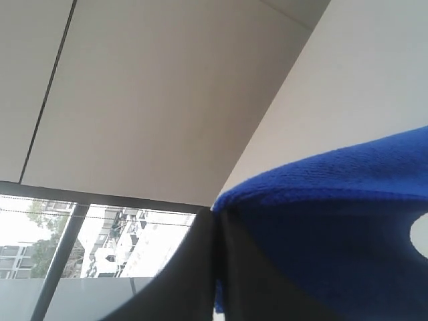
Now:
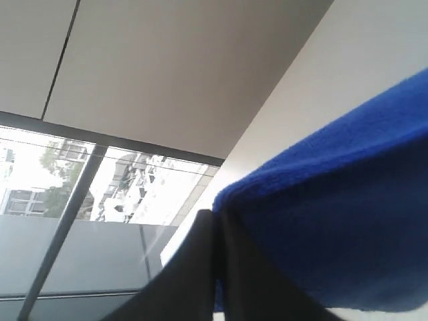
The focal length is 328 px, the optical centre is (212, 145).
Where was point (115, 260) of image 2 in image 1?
hidden
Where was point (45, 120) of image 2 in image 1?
[23, 183]
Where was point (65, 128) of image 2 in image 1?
[45, 190]
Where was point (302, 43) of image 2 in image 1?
[276, 92]
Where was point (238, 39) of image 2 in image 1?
[213, 93]
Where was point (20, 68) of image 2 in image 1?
out of view
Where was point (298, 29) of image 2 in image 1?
[270, 80]
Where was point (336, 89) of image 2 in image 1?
[306, 143]
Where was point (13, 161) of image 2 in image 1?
out of view
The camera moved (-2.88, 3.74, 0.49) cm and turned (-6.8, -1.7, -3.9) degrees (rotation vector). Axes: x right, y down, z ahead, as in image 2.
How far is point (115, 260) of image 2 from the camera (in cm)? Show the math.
In image 1: hidden, so can't triangulate
Depth ≈ 210.8 cm
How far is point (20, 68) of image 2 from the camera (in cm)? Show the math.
In image 1: out of view, so can't triangulate
Depth ≈ 89.4 cm
